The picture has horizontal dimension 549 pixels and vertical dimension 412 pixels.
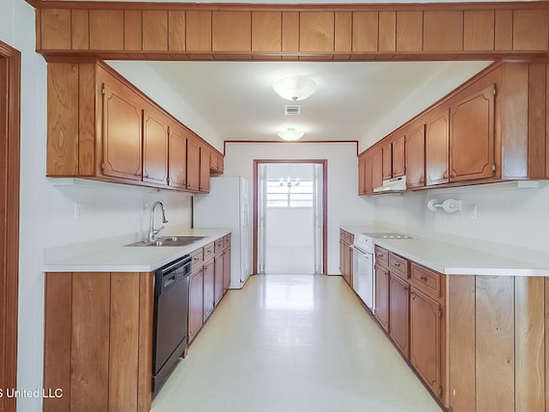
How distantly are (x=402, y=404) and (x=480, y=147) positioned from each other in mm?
1711

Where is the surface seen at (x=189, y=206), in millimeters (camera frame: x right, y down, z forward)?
(-1232, 14, 4592)

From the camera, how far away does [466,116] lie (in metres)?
2.06

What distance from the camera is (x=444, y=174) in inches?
92.7

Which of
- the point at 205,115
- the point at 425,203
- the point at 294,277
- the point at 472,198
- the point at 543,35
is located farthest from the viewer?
the point at 294,277

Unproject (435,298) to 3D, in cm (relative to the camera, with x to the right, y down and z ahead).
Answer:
(100, 57, 189)

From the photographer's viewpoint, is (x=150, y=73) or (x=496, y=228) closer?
(x=496, y=228)

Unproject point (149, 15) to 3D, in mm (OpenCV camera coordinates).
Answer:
(-687, -1044, 1740)

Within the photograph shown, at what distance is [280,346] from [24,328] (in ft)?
5.92

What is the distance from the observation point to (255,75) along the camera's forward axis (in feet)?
9.06

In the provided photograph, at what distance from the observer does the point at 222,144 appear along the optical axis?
212 inches

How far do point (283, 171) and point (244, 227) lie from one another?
4.44 metres

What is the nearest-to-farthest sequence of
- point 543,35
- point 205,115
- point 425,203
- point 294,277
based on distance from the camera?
point 543,35
point 425,203
point 205,115
point 294,277

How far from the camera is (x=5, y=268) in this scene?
66.3 inches

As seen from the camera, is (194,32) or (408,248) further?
(408,248)

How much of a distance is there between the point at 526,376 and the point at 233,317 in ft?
8.40

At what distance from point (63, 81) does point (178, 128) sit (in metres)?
1.32

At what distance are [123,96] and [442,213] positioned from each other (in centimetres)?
288

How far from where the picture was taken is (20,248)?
1.75m

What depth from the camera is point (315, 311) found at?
141 inches

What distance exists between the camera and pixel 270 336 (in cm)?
294

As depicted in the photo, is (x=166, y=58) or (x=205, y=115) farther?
(x=205, y=115)

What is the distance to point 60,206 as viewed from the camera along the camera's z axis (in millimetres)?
2008
